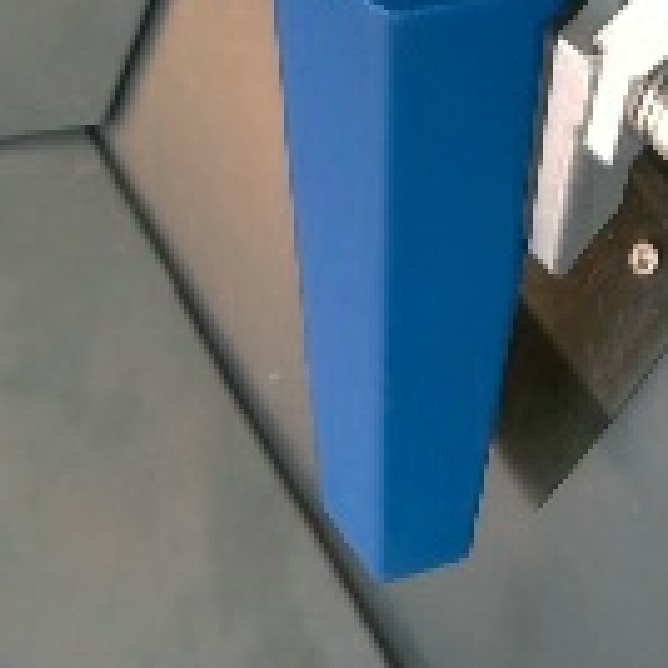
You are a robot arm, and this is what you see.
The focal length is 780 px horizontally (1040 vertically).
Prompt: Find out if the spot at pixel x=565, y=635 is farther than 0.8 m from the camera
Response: Nope.

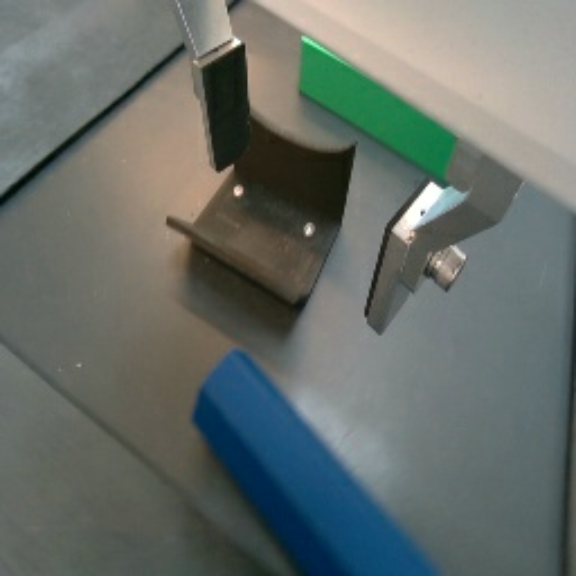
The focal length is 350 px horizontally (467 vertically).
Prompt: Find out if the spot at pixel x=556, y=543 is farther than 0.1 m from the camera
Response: Yep.

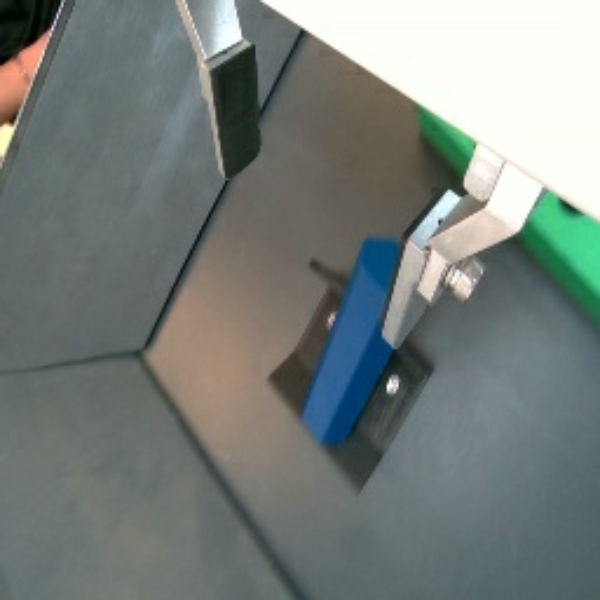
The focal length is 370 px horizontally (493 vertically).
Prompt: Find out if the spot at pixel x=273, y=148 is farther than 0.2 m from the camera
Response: Yep.

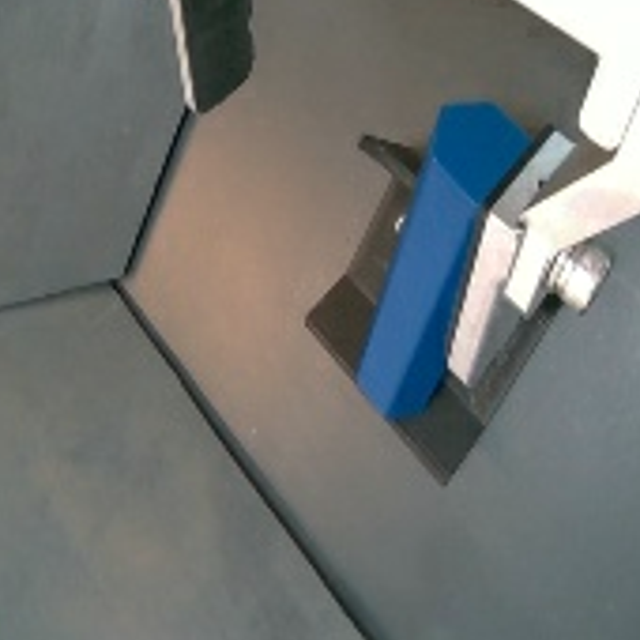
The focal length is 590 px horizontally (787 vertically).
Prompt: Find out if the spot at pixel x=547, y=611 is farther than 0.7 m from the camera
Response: Nope.

